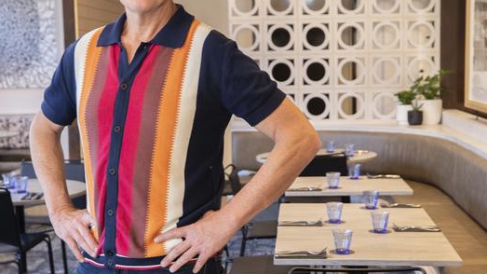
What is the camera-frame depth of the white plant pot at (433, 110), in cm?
692.6
